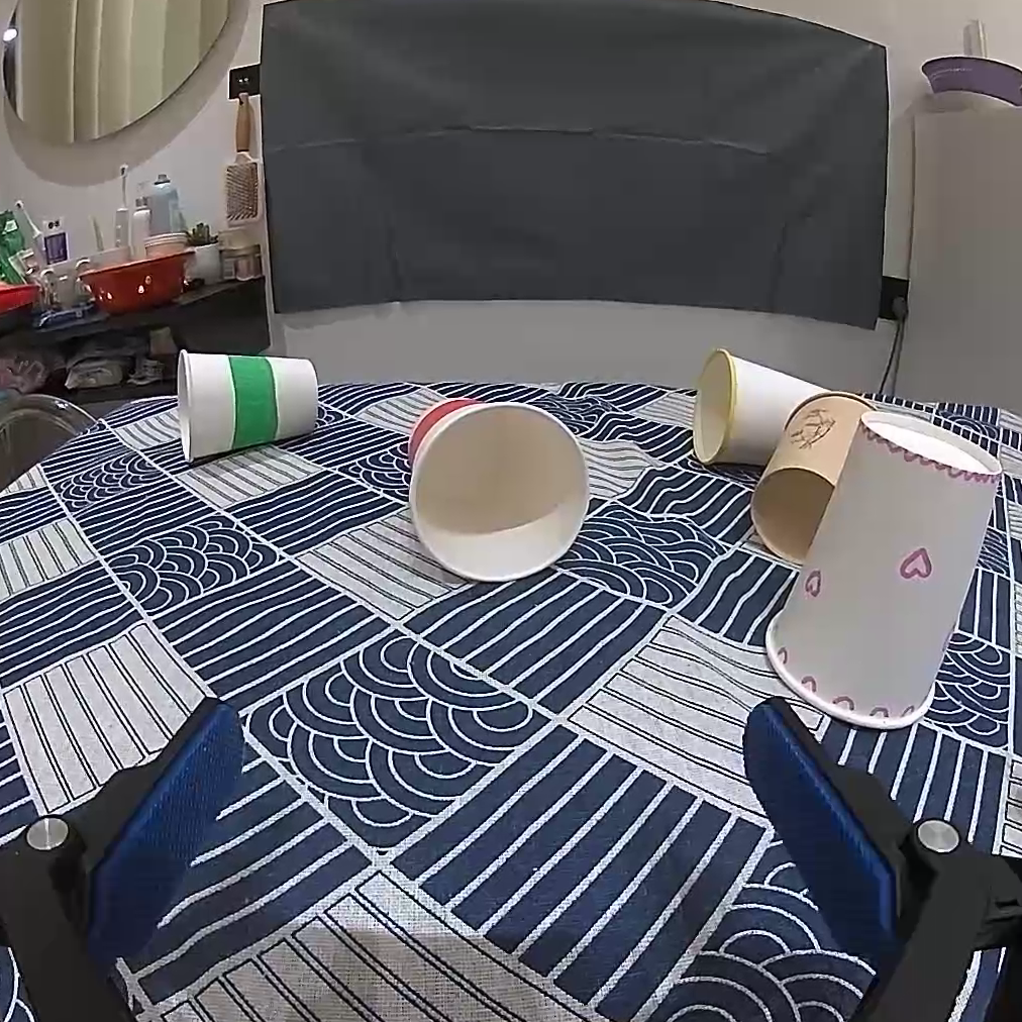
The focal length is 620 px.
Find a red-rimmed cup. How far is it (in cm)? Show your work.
Location: (500, 476)
Opposite edges: (498, 402), (498, 581)
Apparent size = 581 - 402 = 179 px
Actual size ≈ 7.5 cm
Distance from the camera = focal length * actual size / apparent size = 620 * 7.5 / 179 = 26.0 cm
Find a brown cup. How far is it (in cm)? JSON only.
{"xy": [803, 471], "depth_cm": 25.0}
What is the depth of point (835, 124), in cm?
84.8
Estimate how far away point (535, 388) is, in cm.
52.2
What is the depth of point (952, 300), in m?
0.85
